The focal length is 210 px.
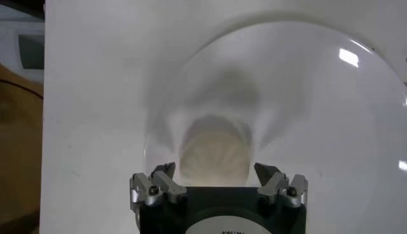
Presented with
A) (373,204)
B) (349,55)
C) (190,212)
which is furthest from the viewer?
(373,204)

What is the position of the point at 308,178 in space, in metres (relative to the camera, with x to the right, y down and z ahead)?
(0.127, 0.075, 0.256)

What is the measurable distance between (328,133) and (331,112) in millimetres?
27

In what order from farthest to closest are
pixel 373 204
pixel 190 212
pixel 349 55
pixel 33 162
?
pixel 33 162, pixel 373 204, pixel 349 55, pixel 190 212

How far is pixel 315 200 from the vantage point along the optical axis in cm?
25.7

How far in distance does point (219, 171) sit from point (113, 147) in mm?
135

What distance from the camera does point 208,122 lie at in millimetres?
249

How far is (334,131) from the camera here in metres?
0.253

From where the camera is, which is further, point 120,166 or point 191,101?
point 120,166

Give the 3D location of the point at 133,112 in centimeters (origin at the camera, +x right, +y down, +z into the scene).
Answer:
(-8.9, -0.7, 25.8)

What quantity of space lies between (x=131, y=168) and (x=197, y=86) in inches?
5.21

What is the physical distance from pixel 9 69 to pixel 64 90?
0.795 metres

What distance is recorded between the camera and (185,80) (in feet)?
0.759

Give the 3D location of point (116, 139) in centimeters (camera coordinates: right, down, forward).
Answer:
(-11.1, 2.8, 25.9)

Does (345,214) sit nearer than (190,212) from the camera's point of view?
No

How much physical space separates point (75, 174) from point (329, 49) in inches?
13.36

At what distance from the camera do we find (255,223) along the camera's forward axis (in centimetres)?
12.4

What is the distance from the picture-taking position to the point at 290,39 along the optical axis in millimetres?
230

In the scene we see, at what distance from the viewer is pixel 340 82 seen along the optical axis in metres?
0.242

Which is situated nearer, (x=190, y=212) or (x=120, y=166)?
(x=190, y=212)

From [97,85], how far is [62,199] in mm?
151

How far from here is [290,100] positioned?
250mm

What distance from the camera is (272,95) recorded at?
0.817 feet
